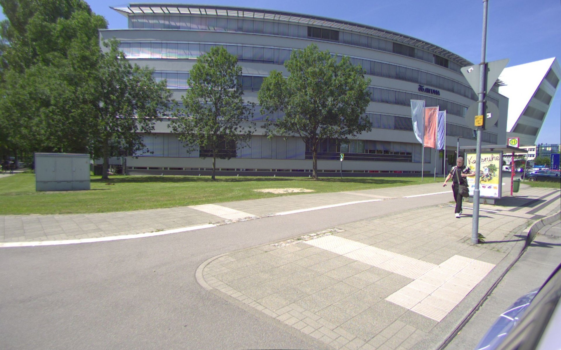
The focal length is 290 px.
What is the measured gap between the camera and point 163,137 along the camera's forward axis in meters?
33.5

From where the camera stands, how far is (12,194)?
11.9 metres

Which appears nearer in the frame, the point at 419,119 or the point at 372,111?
the point at 419,119

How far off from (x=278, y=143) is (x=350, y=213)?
87.3 feet

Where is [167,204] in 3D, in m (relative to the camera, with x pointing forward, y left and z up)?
(9.17, 3.44, -1.01)

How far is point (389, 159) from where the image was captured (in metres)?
39.3

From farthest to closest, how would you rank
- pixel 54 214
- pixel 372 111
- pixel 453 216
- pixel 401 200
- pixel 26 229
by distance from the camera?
1. pixel 372 111
2. pixel 401 200
3. pixel 453 216
4. pixel 54 214
5. pixel 26 229

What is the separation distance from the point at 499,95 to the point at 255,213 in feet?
220

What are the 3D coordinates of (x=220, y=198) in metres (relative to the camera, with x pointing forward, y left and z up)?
(10.71, 2.08, -0.97)

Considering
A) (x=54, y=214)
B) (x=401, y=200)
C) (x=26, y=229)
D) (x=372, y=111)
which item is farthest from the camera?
(x=372, y=111)

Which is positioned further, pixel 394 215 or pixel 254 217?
pixel 394 215

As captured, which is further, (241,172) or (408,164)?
(408,164)

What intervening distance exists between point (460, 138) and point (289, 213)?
47.6 metres

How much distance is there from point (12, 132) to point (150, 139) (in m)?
13.4

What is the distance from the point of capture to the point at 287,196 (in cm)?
1187

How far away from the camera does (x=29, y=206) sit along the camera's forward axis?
8.68 metres

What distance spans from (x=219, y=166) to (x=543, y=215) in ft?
94.7

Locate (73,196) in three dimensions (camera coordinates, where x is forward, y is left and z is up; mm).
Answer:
(10940, 7652, -904)

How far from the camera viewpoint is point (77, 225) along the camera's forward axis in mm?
6330

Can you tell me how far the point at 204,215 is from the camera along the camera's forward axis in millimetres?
7766

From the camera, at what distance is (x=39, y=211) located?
7.94 meters

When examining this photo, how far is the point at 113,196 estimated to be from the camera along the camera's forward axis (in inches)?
425

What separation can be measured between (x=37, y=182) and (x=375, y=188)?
1685 centimetres
